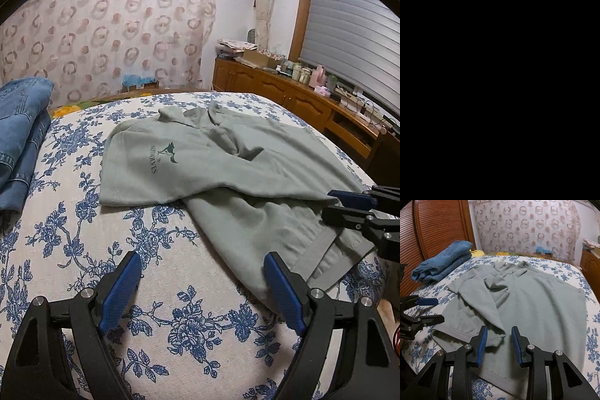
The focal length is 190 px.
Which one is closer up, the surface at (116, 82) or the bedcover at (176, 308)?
bedcover at (176, 308)
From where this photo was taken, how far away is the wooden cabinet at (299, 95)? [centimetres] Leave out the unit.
111.5
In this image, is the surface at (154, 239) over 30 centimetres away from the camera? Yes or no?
No
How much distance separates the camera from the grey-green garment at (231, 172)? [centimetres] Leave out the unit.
16.3
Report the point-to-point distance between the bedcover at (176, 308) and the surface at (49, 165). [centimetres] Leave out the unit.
20.6
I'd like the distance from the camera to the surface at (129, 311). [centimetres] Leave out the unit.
9.3
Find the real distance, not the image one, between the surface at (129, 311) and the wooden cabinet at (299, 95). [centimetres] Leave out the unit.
153.1
